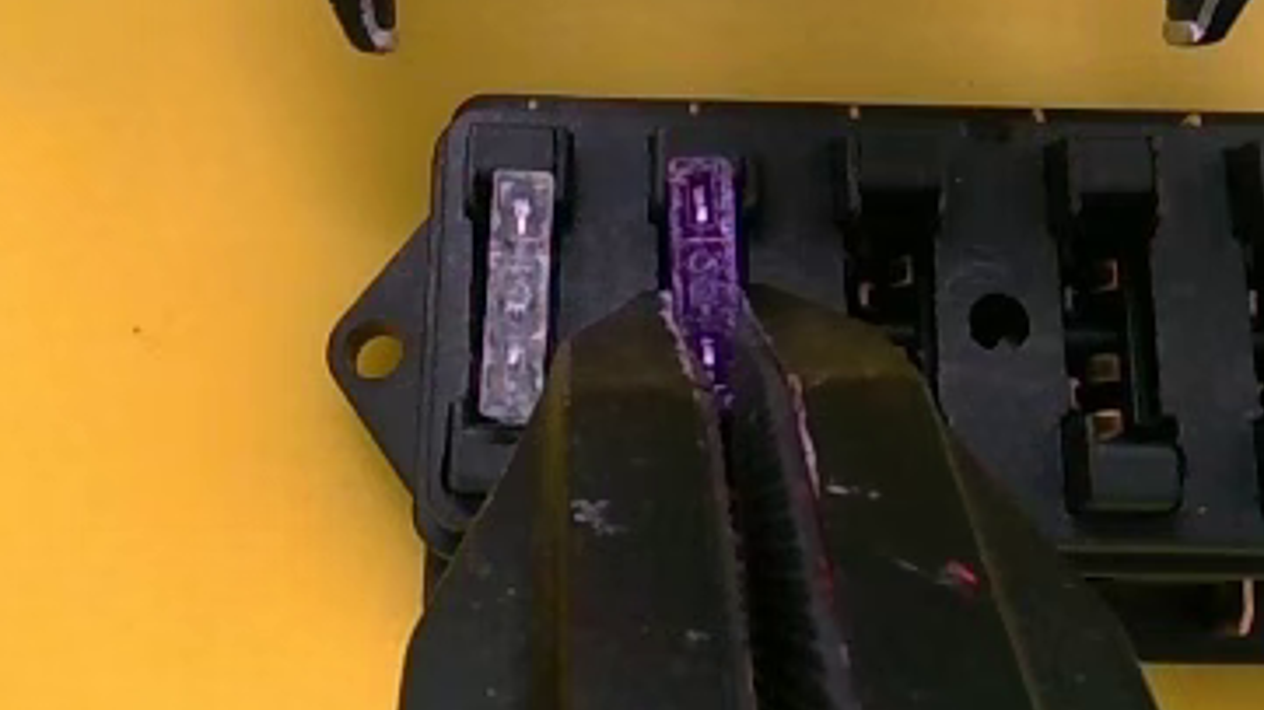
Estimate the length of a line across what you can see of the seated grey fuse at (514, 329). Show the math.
Actual span ≈ 2.0 cm
Endpoints: (507, 425), (527, 170)
Span in pixels = √((527 - 507)² + (425 - 170)²) = 256 px
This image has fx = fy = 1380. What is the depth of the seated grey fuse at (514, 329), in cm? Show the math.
Depth = focal length · actual span / span in pixels = 1380 · 2.0 / 256 = 10.8 cm
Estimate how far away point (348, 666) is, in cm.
12.3
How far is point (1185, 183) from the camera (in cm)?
10.9
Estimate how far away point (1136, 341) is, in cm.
10.8
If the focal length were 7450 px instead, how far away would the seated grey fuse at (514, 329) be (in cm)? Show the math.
Depth = focal length · actual span / span in pixels = 7450 · 2.0 / 256 = 58.2 cm
